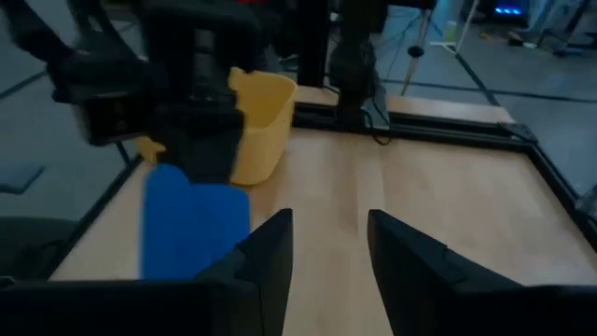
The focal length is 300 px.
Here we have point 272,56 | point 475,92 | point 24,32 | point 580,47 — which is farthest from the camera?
point 580,47

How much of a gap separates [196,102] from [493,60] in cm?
373.1

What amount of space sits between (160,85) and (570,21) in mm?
4950

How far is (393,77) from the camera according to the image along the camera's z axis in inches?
103.91

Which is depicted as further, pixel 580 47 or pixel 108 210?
pixel 580 47

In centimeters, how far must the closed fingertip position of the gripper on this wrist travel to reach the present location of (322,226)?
34.0

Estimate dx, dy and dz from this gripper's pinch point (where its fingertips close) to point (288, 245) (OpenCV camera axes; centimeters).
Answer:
(-1.4, 0.4, -2.0)

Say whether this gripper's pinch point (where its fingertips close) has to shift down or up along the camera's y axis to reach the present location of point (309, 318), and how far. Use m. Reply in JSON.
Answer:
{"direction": "down", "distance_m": 0.152}

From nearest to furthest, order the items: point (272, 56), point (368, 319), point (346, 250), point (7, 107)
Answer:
point (368, 319) → point (346, 250) → point (272, 56) → point (7, 107)

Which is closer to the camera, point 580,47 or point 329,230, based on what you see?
point 329,230

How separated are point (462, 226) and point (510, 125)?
32.8cm

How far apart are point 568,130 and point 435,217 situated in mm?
2466

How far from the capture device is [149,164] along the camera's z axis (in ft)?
1.707

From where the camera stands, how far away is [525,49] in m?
3.391

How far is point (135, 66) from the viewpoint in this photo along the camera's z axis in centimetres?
20.7

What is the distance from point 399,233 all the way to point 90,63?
8.43 inches

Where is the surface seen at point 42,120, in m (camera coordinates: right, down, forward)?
(-1.633, -0.306, 1.885)

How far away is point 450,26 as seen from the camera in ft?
11.172

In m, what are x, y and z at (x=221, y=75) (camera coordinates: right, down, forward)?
(-0.052, -0.061, 0.195)

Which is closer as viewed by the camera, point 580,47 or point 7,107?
point 7,107

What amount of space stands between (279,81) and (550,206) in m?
0.498

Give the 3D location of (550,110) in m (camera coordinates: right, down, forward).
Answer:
(1.991, -0.469, 2.388)

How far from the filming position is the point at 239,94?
55.8 centimetres

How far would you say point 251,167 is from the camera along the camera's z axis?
1.499 feet

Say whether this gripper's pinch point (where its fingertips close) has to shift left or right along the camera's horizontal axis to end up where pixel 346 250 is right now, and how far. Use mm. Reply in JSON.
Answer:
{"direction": "right", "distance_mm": 51}

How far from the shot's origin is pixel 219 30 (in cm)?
16.8

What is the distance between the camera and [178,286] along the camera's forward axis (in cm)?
3.5
